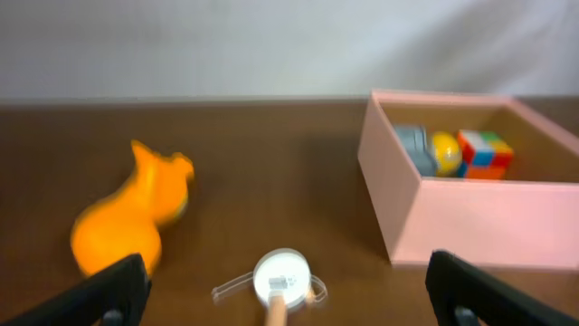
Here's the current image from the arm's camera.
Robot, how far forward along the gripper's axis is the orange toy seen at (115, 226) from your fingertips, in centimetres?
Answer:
Approx. 11.8 cm.
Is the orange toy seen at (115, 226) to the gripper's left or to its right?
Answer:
Looks like left.
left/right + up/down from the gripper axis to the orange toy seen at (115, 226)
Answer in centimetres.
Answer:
Shift 14.1 cm to the left and 7.7 cm down.
